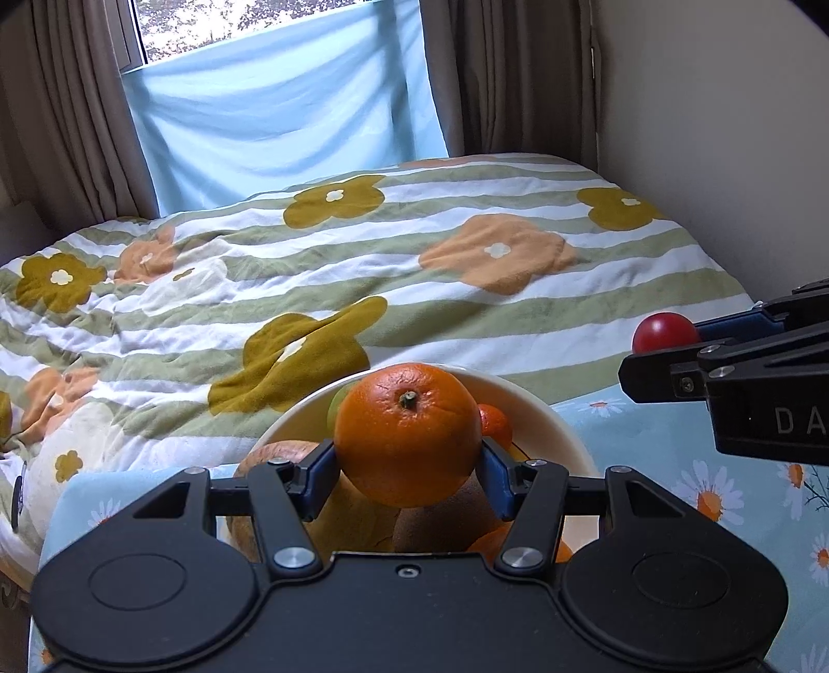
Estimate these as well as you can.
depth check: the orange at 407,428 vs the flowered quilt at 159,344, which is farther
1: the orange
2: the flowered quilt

2: the flowered quilt

